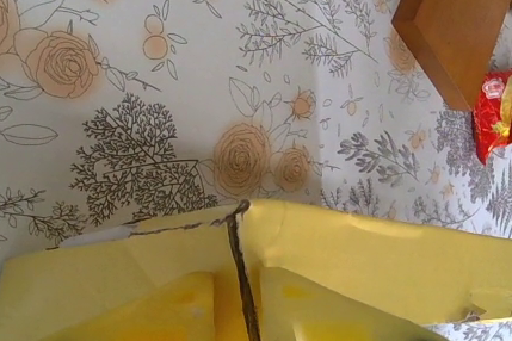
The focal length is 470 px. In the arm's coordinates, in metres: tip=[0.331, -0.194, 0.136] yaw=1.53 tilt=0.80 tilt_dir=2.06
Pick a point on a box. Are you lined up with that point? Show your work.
Box: at (405, 268)
Spot straight below the gripper: (36, 195)
Offset right in the picture ≈ 0.054 m
Offset up in the picture ≈ -0.007 m
Picture right, in the arm's axes = (cos(yaw), sin(yaw)) = (cos(1.53), sin(1.53)) = (0.041, 0.999)
Picture up, in the arm's axes = (-sin(yaw), cos(yaw)) = (-0.999, 0.041)
Move = offset right × picture right + offset up × picture up = 0.054 × (0.041, 0.999) + (-0.007) × (-0.999, 0.041) = (0.009, 0.054) m
Target = tip + move = (0.331, -0.194) + (0.009, 0.054) = (0.340, -0.140) m
Distance to move = √(0.009² + 0.054²) = 0.055 m
Lined up (within 0.02 m)? 0.055 ≥ 0.02, so no
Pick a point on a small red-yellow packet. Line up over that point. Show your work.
Small red-yellow packet: at (499, 110)
Spot straight below the gripper: (36, 195)
Offset right in the picture ≈ 0.391 m
Offset up in the picture ≈ 0.018 m
Picture right, in the arm's axes = (cos(yaw), sin(yaw)) = (cos(1.53), sin(1.53)) = (0.041, 0.999)
Picture up, in the arm's axes = (-sin(yaw), cos(yaw)) = (-0.999, 0.041)
Move = offset right × picture right + offset up × picture up = 0.391 × (0.041, 0.999) + 0.018 × (-0.999, 0.041) = (-0.002, 0.391) m
Target = tip + move = (0.331, -0.194) + (-0.002, 0.391) = (0.329, 0.197) m
Distance to move = √((-0.002)² + 0.391²) = 0.391 m
Lined up before moving (within 0.02 m)? 0.391 ≥ 0.02, so no
